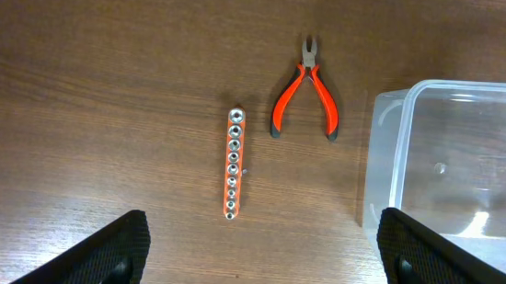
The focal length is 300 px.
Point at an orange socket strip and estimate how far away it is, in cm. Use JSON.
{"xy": [237, 118], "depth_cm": 31.0}
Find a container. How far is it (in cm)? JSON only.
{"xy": [464, 140], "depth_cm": 33.6}
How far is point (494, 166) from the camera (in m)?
0.34
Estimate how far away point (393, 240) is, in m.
0.09
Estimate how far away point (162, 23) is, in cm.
31.9
